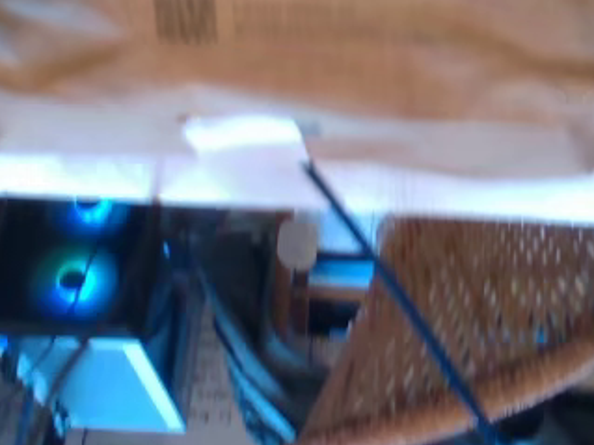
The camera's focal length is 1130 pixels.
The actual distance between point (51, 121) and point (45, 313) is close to 3.7 feet.
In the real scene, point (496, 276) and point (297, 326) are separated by 2.1 feet, point to point.
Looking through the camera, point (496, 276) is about 4.2 feet away.
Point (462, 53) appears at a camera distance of 1.4 feet.
